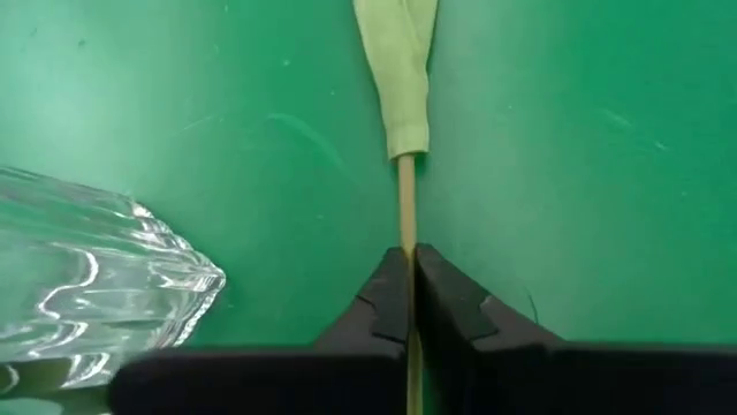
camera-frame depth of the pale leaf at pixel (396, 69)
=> 0.114 metres
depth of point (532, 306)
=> 0.101 metres
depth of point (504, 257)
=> 0.105 metres
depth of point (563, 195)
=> 0.107 metres
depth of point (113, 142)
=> 0.135 metres
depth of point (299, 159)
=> 0.122 metres
